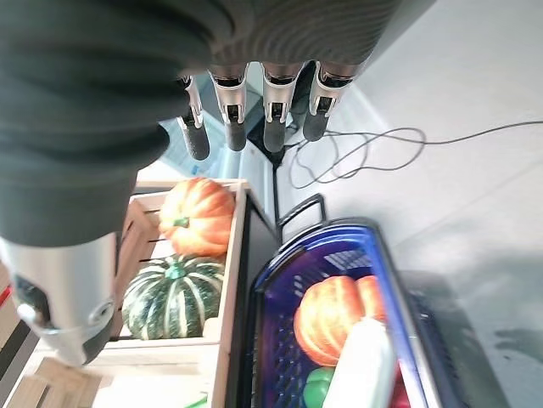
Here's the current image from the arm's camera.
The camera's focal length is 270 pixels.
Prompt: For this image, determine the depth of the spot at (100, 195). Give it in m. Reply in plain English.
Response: Around 0.061 metres.

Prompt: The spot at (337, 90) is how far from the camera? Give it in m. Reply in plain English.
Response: The camera is 0.134 metres from the spot at (337, 90).

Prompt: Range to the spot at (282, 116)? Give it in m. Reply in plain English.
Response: Approximately 0.160 metres.

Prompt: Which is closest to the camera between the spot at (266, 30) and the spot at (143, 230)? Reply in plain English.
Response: The spot at (266, 30), by the look of it.

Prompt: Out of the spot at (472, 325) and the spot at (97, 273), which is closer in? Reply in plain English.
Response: The spot at (97, 273) is closest.

